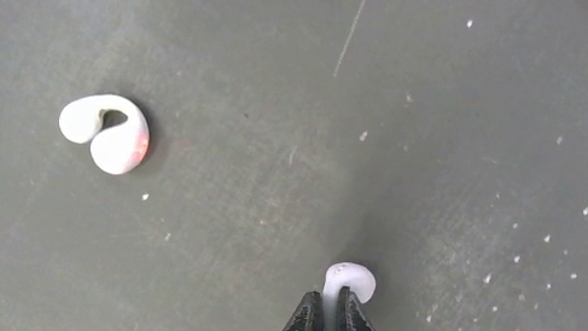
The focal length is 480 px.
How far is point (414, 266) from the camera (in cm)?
16.3
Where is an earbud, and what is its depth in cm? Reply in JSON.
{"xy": [120, 147], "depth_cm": 15.0}
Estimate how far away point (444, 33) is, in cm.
14.9
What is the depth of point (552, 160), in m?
0.154
